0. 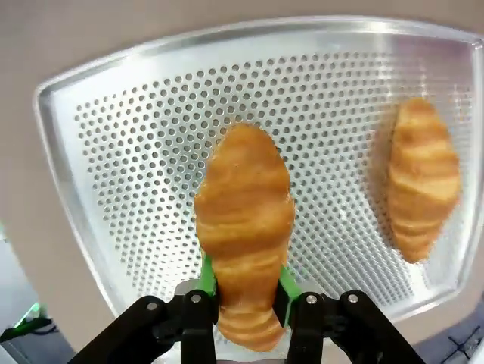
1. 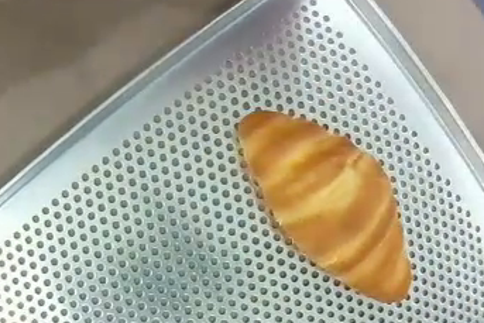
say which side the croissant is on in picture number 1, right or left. right
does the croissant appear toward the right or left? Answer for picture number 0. right
